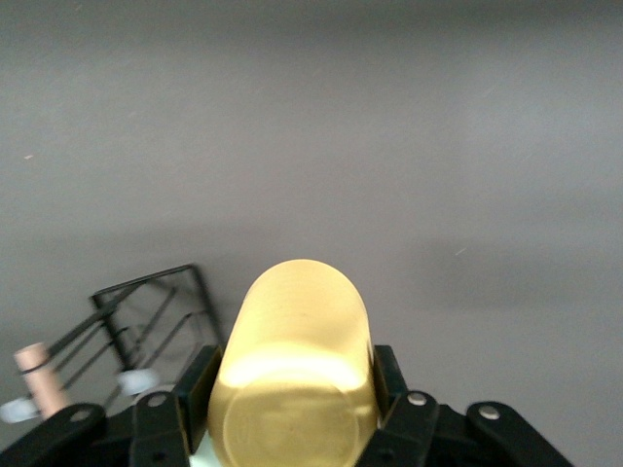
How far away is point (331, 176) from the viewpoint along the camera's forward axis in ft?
1.341

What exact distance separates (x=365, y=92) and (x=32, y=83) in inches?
13.78

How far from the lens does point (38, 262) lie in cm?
44.3

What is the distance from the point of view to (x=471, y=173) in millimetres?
404

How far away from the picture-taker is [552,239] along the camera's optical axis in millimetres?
420

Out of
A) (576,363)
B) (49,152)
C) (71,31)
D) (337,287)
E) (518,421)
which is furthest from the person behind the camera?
(576,363)

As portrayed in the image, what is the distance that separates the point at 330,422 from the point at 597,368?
1.629 ft

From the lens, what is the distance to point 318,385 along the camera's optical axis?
0.373ft

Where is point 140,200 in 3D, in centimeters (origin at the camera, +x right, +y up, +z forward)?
(-19.5, 3.8, 42.1)

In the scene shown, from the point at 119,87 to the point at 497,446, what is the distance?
1.449ft

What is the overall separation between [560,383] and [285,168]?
0.429 metres

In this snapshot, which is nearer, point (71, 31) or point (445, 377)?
point (71, 31)

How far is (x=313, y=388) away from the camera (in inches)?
4.48

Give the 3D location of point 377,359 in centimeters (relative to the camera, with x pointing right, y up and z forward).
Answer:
(2.4, -4.7, 14.2)

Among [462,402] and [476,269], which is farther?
[462,402]

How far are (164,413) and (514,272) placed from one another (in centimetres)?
42.2

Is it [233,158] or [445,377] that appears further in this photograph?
[445,377]

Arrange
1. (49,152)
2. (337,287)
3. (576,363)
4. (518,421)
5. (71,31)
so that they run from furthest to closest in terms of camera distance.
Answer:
(576,363)
(49,152)
(71,31)
(337,287)
(518,421)

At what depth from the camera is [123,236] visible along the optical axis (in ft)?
1.418

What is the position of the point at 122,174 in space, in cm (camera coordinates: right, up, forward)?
(-21.2, 6.7, 41.5)

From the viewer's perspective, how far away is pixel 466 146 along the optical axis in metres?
0.397

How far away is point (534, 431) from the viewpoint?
97 mm

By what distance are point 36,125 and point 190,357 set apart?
31.5 centimetres
